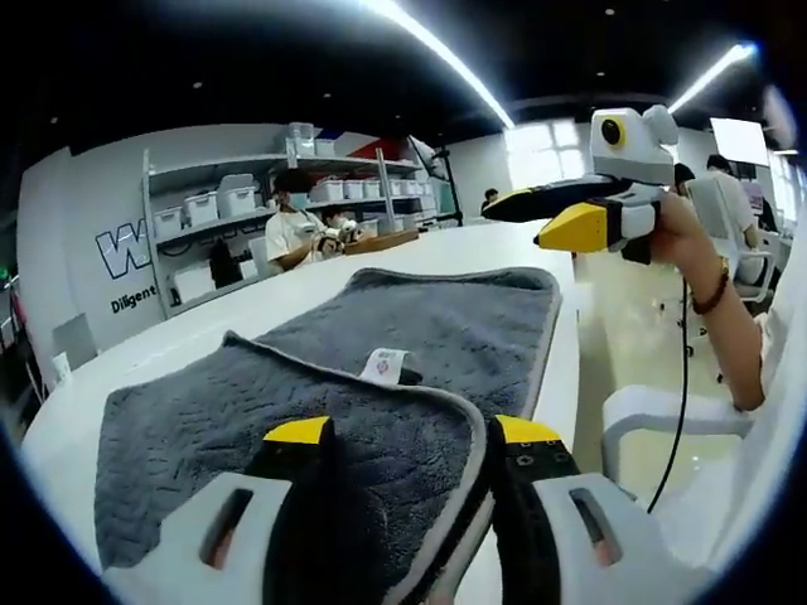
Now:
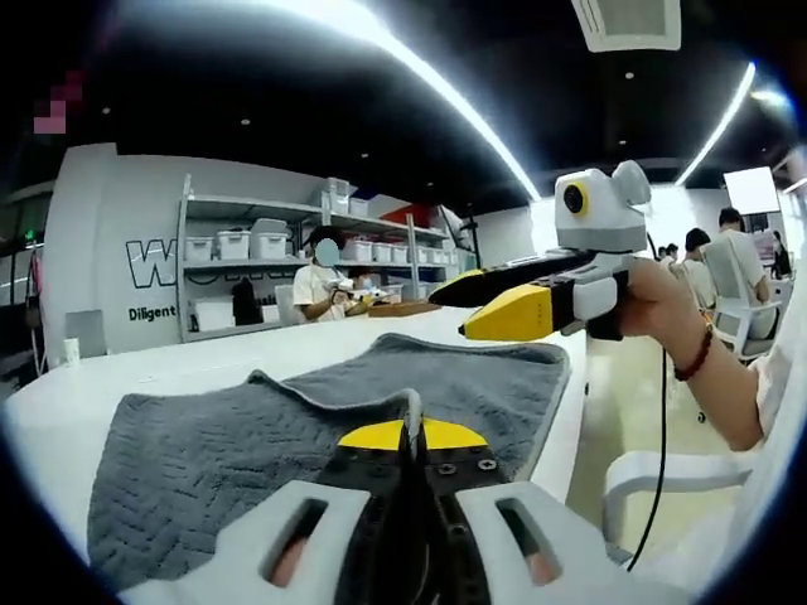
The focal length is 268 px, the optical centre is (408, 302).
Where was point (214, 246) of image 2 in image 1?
[183, 215]
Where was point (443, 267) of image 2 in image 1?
[417, 198]
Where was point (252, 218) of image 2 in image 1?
[217, 178]
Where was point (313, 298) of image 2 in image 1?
[287, 247]
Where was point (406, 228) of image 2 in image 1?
[376, 163]
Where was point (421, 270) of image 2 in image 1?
[396, 202]
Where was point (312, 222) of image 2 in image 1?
[278, 170]
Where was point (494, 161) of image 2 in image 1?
[464, 91]
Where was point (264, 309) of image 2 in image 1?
[241, 266]
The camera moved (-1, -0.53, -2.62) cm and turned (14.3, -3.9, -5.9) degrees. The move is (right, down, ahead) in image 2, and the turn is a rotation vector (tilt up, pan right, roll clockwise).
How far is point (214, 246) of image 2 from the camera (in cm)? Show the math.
Same point in image 1: (183, 215)
Lens distortion: too large to triangulate
Depth ≈ 185.3 cm
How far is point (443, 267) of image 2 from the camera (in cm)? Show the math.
Same point in image 1: (417, 198)
Lens distortion: small
Without the rotation = (417, 198) rotated by (-14.3, 3.9, 5.9) degrees = (441, 271)
Disparity in y = 271 − 267 = 4 px, too small to triangulate
Depth ≈ 457.2 cm
